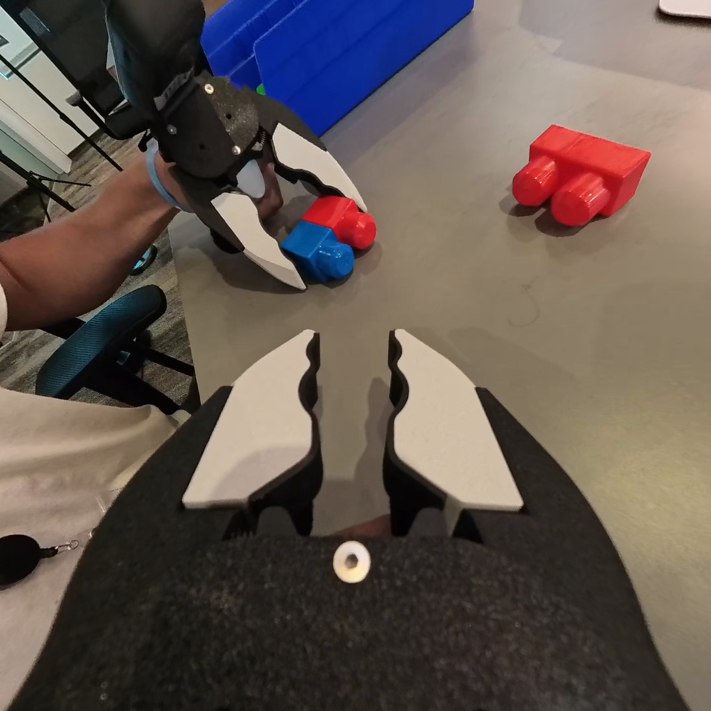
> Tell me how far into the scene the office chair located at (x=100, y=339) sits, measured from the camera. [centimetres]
41.4 centimetres
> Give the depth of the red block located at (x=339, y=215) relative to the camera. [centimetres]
23.6 centimetres
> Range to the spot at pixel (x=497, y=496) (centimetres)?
6.3 centimetres
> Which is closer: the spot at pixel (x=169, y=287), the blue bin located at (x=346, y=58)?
the blue bin located at (x=346, y=58)
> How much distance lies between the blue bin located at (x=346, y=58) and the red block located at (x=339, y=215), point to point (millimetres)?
224 millimetres
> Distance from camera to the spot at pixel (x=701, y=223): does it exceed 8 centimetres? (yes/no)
yes
